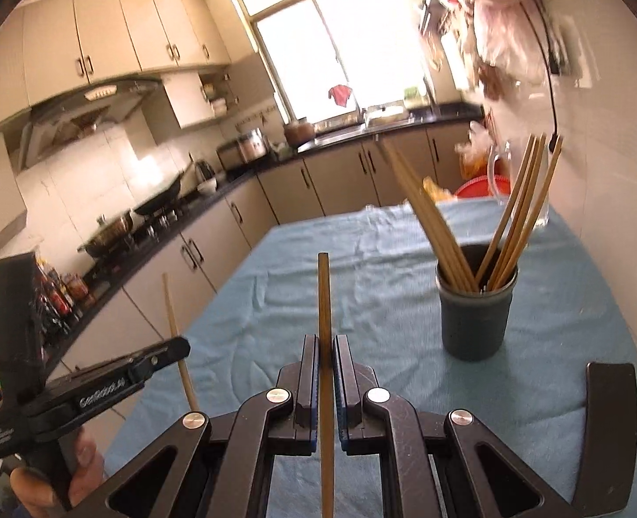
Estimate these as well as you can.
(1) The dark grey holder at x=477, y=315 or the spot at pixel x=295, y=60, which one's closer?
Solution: The dark grey holder at x=477, y=315
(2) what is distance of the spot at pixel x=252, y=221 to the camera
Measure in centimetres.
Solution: 162.6 cm
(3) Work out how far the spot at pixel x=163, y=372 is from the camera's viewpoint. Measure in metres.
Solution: 0.378 m
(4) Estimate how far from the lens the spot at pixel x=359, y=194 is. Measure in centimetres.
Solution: 157.3 cm
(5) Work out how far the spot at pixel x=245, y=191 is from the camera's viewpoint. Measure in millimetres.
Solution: 1586 mm
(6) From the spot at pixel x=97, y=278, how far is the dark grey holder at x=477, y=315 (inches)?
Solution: 58.8 in
